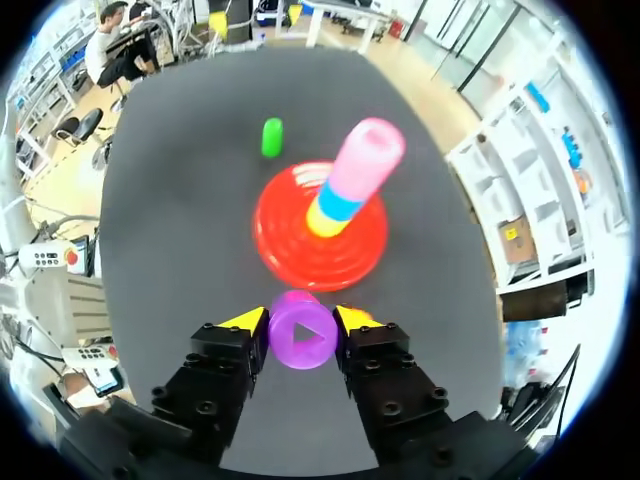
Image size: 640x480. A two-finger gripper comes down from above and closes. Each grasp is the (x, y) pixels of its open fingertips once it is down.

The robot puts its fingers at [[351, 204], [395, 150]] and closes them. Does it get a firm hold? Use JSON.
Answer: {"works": true}

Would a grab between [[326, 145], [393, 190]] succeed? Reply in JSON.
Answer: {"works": true}

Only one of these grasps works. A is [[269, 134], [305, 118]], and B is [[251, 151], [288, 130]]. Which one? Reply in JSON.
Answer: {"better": "B", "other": "finger_hits_object"}

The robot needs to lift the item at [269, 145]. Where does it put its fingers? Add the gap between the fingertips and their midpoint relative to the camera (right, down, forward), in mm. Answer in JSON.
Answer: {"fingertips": [[255, 141], [288, 141]], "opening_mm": 47, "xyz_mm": [-51, -132, 279]}

